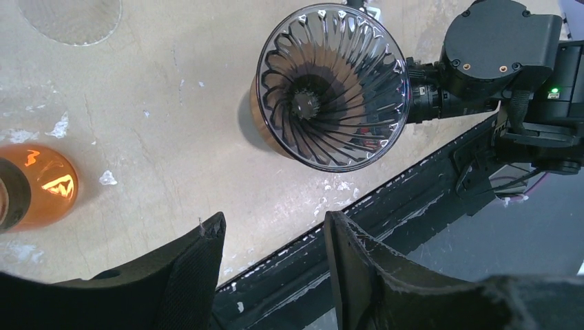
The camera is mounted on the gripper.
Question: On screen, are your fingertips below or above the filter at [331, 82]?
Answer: Below.

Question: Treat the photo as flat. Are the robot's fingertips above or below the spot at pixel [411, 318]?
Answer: Above.

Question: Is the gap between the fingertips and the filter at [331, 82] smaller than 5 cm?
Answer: No.

